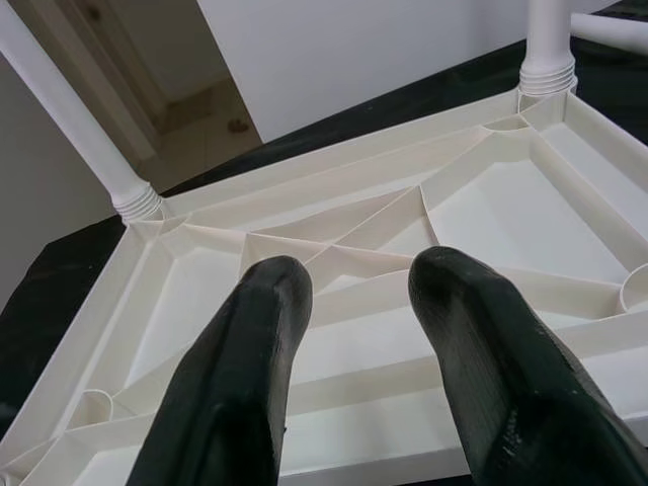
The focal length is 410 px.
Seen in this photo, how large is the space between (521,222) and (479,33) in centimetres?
34.4

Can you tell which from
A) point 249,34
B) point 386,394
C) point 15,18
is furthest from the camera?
point 249,34

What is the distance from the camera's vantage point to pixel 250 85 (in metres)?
0.479

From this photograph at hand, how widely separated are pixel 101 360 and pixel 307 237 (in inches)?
6.38

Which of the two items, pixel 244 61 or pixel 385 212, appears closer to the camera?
pixel 385 212

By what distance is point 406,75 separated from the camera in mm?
509

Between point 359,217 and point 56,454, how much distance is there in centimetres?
23.0

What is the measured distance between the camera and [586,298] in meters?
0.196

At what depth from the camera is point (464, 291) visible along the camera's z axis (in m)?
0.075

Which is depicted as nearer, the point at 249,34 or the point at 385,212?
the point at 385,212

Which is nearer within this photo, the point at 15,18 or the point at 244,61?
the point at 15,18

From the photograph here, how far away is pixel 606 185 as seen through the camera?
0.839 feet

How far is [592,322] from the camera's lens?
0.179m

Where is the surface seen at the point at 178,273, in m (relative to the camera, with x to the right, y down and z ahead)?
(-0.121, 0.027, 0.334)

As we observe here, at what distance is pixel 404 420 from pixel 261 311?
0.134 meters

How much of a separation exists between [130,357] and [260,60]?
346mm

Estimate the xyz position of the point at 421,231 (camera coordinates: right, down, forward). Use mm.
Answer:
(64, -6, 281)

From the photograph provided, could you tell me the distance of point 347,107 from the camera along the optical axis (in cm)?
51.9

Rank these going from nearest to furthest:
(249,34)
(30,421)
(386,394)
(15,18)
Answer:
(386,394) → (30,421) → (15,18) → (249,34)

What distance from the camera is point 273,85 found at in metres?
0.485

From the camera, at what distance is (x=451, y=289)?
8.0cm

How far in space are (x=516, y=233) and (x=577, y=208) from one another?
4.0 centimetres

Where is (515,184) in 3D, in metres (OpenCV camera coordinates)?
(0.131, -0.039, 0.285)
